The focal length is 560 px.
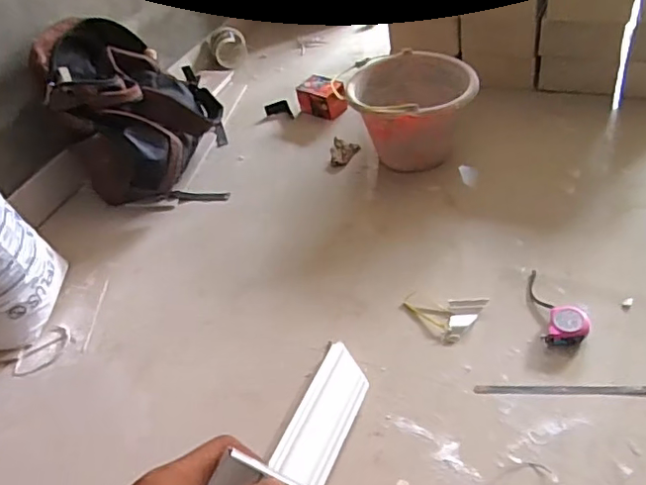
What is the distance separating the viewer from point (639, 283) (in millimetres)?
1039

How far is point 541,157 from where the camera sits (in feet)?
4.56

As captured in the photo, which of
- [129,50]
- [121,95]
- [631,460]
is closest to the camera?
[631,460]

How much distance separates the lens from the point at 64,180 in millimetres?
1519

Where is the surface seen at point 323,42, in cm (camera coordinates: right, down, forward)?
(0.2, -77.2, 218.4)

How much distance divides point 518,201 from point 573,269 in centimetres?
23.0

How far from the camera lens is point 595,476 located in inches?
31.14

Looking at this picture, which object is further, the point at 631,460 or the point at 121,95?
the point at 121,95

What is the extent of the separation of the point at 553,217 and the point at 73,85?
117.4 centimetres

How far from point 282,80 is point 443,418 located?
1.42 meters

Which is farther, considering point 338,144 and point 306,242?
point 338,144

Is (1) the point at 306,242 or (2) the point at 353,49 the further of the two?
(2) the point at 353,49

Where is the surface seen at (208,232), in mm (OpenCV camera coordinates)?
(-264, -24, 1331)

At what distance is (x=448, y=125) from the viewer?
4.663 feet

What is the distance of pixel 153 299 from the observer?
1.24 meters

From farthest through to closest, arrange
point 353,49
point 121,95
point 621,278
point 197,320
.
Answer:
point 353,49
point 121,95
point 197,320
point 621,278

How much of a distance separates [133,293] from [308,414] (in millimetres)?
536

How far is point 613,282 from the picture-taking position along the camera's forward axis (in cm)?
105.1

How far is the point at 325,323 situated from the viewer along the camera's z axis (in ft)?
3.64

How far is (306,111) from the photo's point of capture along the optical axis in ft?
5.78

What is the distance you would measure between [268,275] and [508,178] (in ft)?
2.02

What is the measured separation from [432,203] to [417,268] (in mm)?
208

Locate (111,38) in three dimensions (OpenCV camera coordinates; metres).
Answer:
(-0.593, -0.575, 1.639)
